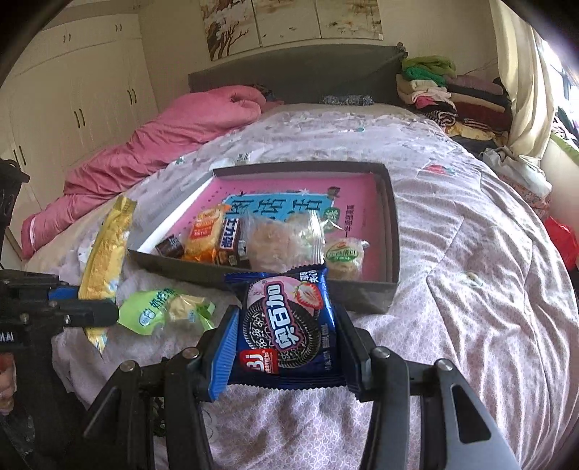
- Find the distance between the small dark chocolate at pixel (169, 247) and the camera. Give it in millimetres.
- ~233 millimetres
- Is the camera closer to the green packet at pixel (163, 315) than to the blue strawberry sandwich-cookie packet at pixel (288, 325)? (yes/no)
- No
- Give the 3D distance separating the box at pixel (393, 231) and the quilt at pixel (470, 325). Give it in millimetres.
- ~115 millimetres
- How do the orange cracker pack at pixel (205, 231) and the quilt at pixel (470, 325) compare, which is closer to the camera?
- The quilt
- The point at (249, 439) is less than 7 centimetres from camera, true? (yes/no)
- No
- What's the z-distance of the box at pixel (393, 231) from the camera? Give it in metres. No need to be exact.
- ~0.19 metres
